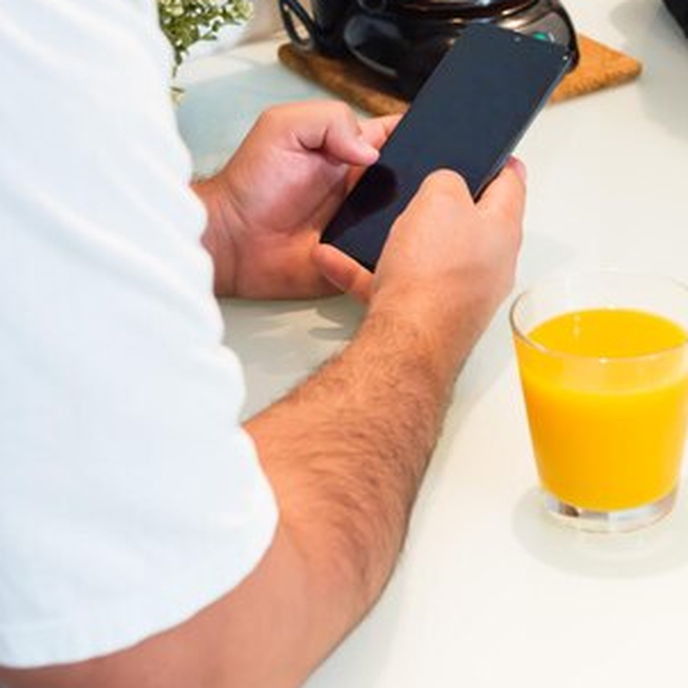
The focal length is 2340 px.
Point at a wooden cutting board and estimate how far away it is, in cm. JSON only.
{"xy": [390, 103], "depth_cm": 148.6}
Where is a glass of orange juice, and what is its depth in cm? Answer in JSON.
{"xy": [609, 392], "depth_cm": 107.4}
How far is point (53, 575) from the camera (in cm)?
90.7
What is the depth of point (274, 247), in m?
1.260
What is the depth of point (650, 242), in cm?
131.0
